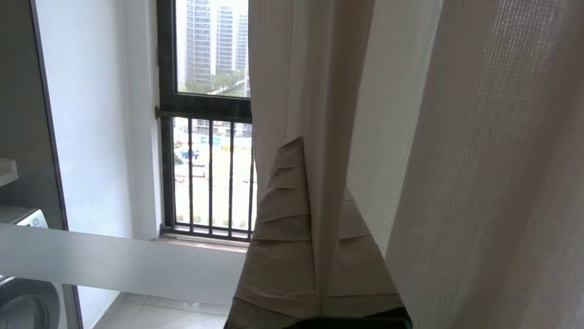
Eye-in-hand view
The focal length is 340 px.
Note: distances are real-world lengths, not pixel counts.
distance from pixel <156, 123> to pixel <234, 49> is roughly 0.59 m
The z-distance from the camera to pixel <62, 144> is 1.32 m.
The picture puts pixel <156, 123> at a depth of 1.88 m.
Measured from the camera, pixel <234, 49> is 1.84 m away.
